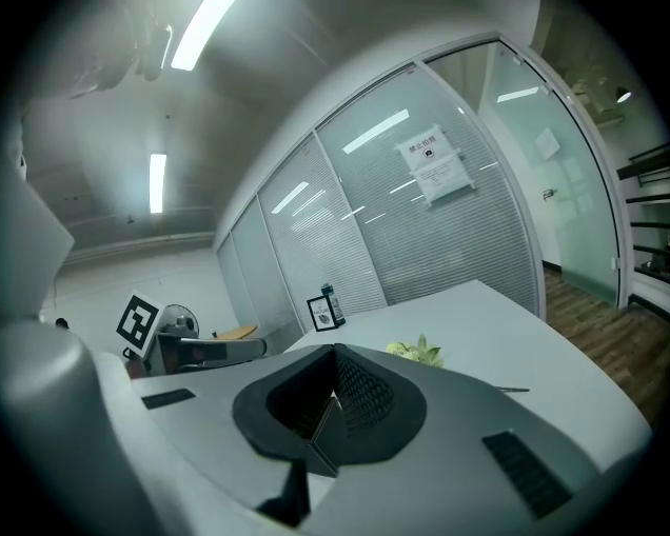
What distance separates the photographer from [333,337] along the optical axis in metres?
0.766

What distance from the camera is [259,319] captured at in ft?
8.252

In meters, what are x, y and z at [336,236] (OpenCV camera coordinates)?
(0.014, -0.276, 1.367)

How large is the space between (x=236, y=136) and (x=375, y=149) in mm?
2466

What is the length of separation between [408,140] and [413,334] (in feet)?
3.988

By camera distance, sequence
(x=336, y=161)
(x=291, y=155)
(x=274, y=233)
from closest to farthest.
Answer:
(x=336, y=161) < (x=291, y=155) < (x=274, y=233)

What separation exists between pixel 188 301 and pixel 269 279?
2.405 meters

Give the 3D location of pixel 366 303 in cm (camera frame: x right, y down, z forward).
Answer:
(26.3, 30.4, 131.2)

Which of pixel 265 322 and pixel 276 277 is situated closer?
pixel 276 277

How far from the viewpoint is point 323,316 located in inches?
35.81

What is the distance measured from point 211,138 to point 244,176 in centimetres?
92.2

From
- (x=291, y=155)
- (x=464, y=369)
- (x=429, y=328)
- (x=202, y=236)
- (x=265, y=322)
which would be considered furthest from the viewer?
(x=202, y=236)

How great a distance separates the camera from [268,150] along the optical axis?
1.694 m

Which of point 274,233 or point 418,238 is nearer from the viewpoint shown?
point 418,238

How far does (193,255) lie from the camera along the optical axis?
2981 millimetres

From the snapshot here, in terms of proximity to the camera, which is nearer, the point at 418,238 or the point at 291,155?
the point at 418,238

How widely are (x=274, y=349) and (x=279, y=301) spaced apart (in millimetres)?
1047

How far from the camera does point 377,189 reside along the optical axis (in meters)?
1.091

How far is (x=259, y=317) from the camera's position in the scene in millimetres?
2488

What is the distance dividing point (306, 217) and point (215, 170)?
2.586 meters

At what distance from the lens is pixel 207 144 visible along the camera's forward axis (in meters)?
1.751

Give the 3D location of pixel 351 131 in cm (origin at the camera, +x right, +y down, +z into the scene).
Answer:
(13.8, -115.8, 109.0)

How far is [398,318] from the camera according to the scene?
68.8cm
